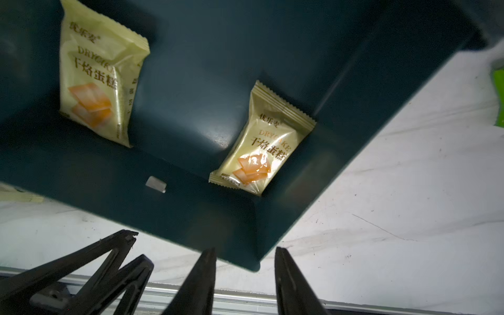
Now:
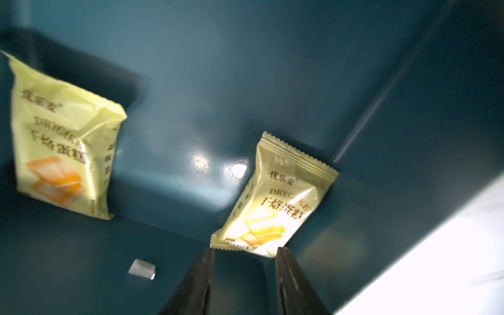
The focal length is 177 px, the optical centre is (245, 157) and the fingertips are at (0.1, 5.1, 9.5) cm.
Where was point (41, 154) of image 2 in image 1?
[81, 80]
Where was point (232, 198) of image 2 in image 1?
[230, 140]
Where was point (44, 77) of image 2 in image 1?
[86, 13]
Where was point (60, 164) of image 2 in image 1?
[95, 90]
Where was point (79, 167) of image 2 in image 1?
[110, 93]
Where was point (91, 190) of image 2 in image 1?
[118, 115]
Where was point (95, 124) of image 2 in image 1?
[125, 56]
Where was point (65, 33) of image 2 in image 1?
out of view
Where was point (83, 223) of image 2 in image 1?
[108, 148]
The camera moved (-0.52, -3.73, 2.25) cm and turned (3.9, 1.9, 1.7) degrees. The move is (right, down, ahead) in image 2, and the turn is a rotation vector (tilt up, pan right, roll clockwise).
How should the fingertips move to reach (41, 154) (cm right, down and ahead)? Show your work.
Same point in image 1: (81, 80)
Lens distortion: small, but non-square pixels can throw off triangulation
Estimated depth ≈ 9.3 cm
Right of the camera = (x − centre x) × depth ÷ focal length = (41 − 245) × 9.3 ÷ 177 = -10.7 cm
Down from the camera = (y − centre y) × depth ÷ focal length = (154 − 157) × 9.3 ÷ 177 = -0.2 cm
From the fingertips = (right, down, depth) − fingertips = (-10.7, -0.2, 9.3) − (0.1, 5.1, 9.5) = (-10.8, -5.3, -0.2) cm
Is that point where the fingertips would close? no
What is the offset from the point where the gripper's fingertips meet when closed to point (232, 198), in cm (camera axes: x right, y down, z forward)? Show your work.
Same point in image 1: (230, 140)
Lens distortion: small, but non-square pixels can throw off triangulation
Estimated depth ≈ 12.6 cm
Right of the camera ≈ -0.9 cm
Down from the camera ≈ 2.7 cm
From the fingertips = (right, down, depth) − fingertips = (-0.9, 2.7, 12.6) − (0.1, 5.1, 9.5) = (-1.0, -2.4, 3.1) cm
Is that point where the fingertips would close? no
